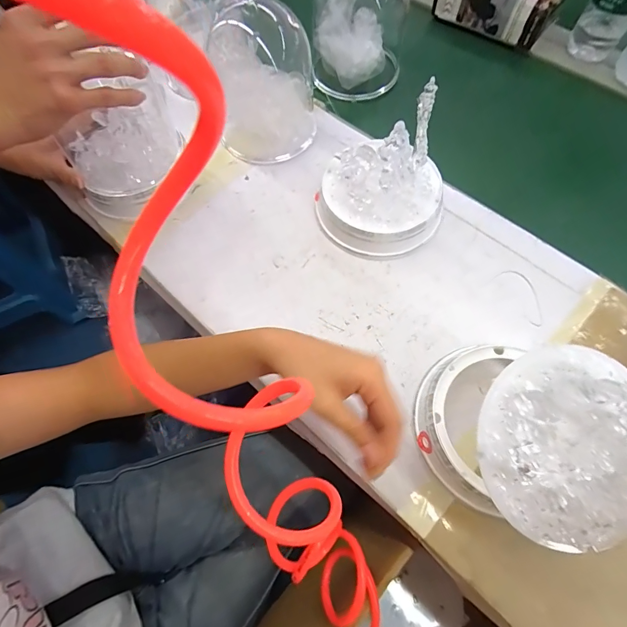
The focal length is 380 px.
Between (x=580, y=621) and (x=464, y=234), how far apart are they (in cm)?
37.0

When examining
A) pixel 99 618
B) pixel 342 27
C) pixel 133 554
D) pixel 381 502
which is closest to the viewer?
pixel 381 502

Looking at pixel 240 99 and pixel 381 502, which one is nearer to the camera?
pixel 381 502

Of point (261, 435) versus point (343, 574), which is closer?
point (343, 574)

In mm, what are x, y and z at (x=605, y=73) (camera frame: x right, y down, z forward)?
(423, -348, 559)

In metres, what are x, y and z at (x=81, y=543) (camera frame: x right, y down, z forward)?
(-0.269, 0.267, 0.425)

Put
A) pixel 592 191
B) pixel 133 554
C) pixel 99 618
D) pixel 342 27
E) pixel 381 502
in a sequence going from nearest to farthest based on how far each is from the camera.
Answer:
1. pixel 381 502
2. pixel 99 618
3. pixel 133 554
4. pixel 342 27
5. pixel 592 191

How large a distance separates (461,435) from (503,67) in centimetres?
58.6

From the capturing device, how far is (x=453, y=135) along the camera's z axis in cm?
72.0

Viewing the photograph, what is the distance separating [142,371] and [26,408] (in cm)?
23.1

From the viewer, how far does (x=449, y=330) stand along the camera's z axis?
15.78 inches

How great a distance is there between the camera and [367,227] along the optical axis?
0.41m

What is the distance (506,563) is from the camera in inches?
12.24

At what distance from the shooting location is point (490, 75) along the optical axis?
622mm

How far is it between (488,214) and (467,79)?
0.33 m

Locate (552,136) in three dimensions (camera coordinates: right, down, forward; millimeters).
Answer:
(398, -295, 638)

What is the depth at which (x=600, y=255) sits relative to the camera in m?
0.66

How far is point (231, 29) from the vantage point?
0.40 meters

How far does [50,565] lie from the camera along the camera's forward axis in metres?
0.39

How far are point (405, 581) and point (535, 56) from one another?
0.80 meters

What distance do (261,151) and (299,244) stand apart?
14.7cm

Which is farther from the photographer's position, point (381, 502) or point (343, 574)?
point (343, 574)

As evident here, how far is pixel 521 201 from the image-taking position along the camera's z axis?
0.73m
